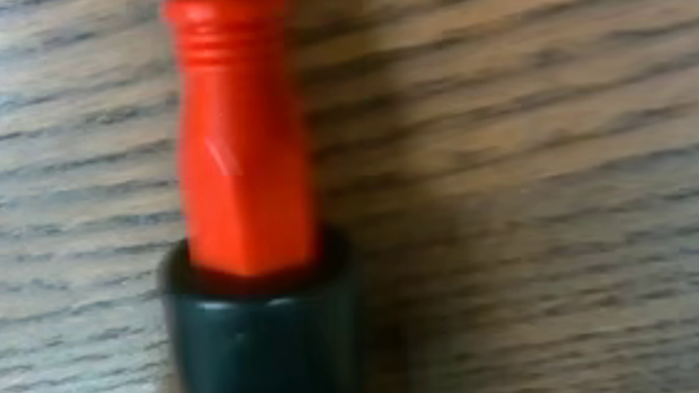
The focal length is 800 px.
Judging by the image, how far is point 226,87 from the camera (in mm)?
66

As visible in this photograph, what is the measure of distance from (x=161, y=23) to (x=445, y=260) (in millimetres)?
37

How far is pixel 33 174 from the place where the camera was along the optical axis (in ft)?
0.275

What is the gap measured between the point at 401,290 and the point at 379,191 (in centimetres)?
1.2

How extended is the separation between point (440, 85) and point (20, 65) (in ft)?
0.135

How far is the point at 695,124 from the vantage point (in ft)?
0.248

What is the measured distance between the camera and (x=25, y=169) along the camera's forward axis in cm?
8.4

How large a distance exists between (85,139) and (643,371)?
0.064 meters

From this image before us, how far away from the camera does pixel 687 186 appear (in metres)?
0.078

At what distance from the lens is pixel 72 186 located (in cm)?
8.4

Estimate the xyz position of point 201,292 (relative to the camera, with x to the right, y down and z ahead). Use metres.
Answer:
(-0.013, 0.008, 0.070)

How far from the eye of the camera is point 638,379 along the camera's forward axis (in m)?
0.087

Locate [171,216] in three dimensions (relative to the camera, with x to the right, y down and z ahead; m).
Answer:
(-0.019, 0.002, 0.085)

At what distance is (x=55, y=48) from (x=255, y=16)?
0.080 ft

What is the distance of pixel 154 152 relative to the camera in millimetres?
82

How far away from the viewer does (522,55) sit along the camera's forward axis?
0.074 metres

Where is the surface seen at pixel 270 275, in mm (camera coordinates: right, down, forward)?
(-7, 7, 70)
